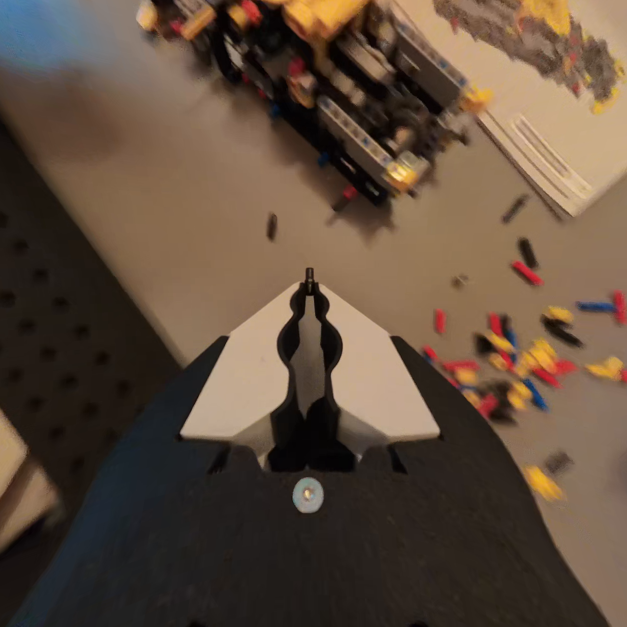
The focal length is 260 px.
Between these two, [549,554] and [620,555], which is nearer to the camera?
[549,554]

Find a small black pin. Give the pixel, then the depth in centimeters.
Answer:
[309, 276], 15.0 centimeters

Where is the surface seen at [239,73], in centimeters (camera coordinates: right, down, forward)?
(-5.3, -17.1, 18.8)

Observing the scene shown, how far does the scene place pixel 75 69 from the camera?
0.19 meters

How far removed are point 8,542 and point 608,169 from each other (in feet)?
1.75

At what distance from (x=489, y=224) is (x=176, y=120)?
9.45 inches

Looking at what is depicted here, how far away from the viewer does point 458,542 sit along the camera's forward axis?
0.04m

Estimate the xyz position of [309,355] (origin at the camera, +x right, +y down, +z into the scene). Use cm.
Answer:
(-0.3, 2.9, 18.6)

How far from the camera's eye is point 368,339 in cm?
9.4

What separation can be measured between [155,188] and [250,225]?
72mm

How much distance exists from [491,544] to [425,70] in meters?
0.22

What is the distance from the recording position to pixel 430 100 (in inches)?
6.74

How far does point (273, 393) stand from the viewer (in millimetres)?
74

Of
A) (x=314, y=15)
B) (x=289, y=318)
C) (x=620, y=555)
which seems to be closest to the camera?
(x=289, y=318)

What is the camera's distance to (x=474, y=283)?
7.50 inches

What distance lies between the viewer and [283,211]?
190 millimetres

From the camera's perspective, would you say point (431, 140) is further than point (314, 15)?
Yes

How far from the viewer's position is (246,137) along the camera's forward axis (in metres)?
0.19
